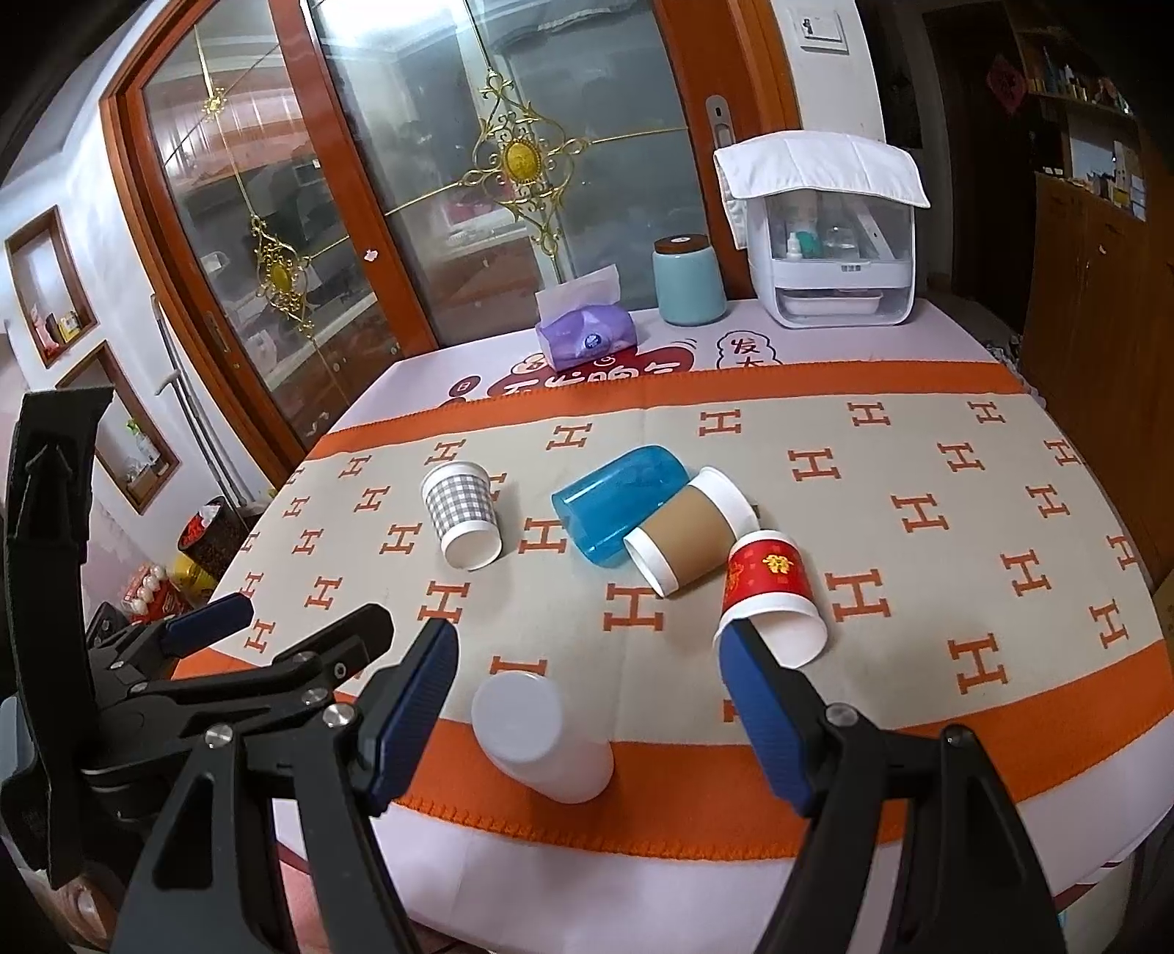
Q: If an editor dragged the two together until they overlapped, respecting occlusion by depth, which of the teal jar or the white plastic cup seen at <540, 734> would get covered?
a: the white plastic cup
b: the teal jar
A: b
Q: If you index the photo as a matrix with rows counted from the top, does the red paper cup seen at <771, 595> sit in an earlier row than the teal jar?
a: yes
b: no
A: b
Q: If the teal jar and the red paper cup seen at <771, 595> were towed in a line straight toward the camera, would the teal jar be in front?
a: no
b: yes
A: a
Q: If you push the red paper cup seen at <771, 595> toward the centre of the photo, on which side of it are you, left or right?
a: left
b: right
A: b
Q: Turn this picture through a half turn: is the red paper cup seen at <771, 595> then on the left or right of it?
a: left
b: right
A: a
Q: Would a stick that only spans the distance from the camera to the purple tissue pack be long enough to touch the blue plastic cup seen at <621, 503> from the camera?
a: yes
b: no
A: a
